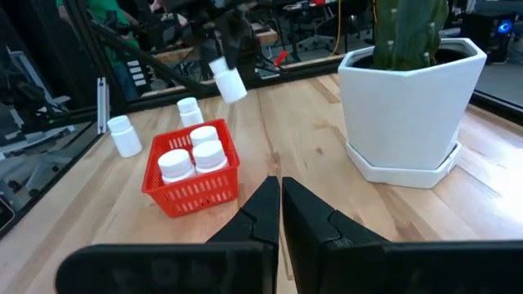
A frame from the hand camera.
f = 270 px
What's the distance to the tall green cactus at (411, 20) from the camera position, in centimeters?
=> About 24.4 centimeters.
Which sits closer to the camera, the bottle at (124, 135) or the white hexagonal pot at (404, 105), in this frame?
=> I'd say the white hexagonal pot.
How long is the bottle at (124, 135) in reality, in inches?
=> Around 3.1 inches, longest side.
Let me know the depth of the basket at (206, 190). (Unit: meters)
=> It's roughly 0.318 meters from the lens.
